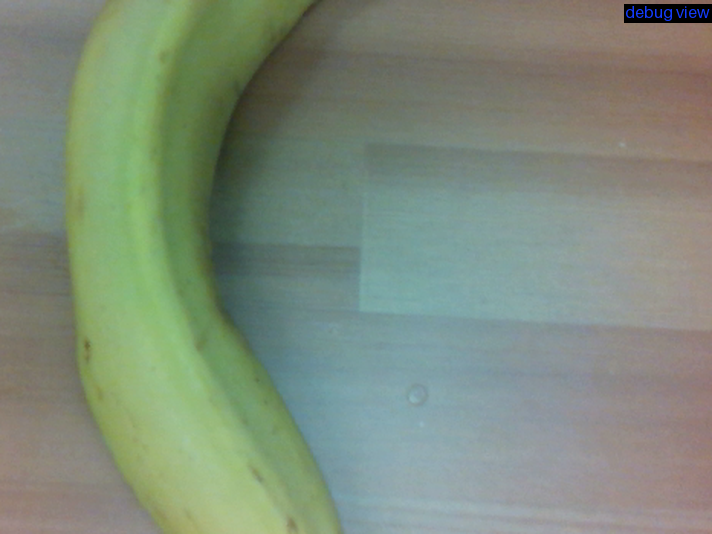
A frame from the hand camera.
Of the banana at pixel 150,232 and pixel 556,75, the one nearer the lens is the banana at pixel 150,232.
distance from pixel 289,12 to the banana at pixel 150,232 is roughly 0.07 metres
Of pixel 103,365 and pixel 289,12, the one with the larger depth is pixel 289,12.
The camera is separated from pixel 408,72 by 0.23 metres.
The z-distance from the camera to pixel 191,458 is 0.18 metres.
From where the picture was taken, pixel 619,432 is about 0.22 metres away.
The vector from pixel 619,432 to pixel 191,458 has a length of 0.10 metres.
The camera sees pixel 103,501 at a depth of 0.21 metres.
